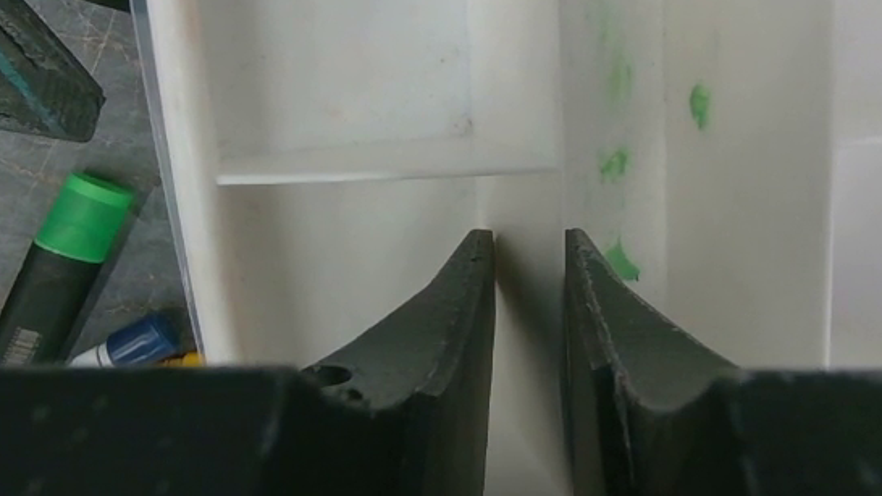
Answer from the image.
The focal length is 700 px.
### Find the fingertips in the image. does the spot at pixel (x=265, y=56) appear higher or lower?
Higher.

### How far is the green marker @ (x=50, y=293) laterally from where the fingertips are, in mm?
Left 201 mm.

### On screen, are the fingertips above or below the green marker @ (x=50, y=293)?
Above.

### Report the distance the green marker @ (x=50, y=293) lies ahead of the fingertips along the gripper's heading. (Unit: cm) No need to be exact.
6 cm.

